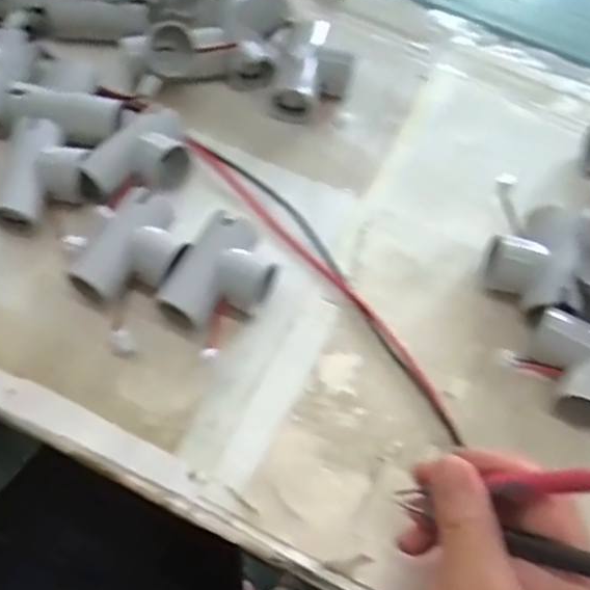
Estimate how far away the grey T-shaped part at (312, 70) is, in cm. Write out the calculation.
Edge pixels: (304, 21), (304, 120)
Physical size ≈ 7.3 cm
Size in pixels = 120 - 21 = 99 px
Focal length ≈ 690 px
Depth = focal length * physical size / size in pixels = 690 * 7.3 / 99 = 50.9 cm
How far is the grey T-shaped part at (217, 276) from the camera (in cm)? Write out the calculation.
Edge pixels: (255, 228), (187, 319)
Physical size ≈ 6.9 cm
Size in pixels = sqrt((255 - 187)^2 + (319 - 228)^2) = 114 px
Depth = focal length * physical size / size in pixels = 690 * 6.9 / 114 = 41.8 cm
